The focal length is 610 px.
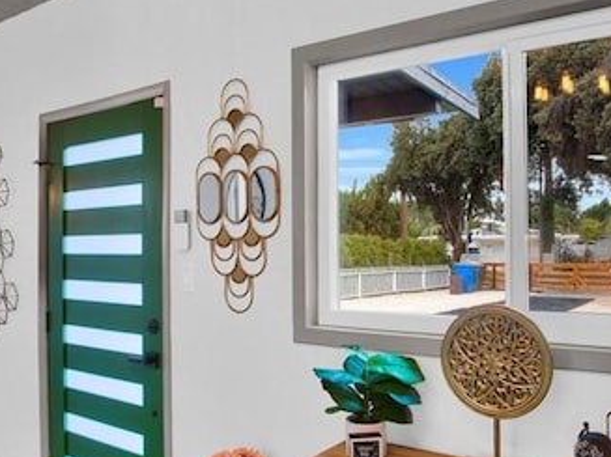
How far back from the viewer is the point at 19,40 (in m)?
3.43

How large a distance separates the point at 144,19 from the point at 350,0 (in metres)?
1.11

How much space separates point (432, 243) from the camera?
6.71ft

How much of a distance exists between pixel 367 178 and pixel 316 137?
24cm

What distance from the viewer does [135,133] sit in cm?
282

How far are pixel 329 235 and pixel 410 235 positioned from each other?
11.8 inches

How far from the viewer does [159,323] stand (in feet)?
8.73

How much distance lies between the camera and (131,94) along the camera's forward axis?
2.80m

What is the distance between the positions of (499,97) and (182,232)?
138 centimetres

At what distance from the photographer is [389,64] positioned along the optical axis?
2088 millimetres

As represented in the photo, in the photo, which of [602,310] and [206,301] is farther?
[206,301]

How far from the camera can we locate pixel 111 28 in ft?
9.59

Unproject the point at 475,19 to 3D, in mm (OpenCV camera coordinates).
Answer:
(511, -623, 1820)

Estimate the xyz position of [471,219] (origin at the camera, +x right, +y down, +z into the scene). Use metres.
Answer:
(0.54, -0.03, 1.95)

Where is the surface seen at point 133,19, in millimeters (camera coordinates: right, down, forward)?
(-769, -938, 2818)

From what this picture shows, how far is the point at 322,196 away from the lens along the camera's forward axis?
2220 millimetres

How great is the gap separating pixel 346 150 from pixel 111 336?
150 cm

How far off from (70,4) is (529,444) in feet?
9.49

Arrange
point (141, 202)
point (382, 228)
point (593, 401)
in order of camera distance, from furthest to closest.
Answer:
point (141, 202) > point (382, 228) > point (593, 401)

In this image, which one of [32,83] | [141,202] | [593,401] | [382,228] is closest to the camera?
[593,401]

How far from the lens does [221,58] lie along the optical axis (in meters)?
2.47

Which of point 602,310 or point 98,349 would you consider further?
point 98,349

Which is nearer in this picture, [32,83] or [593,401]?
[593,401]
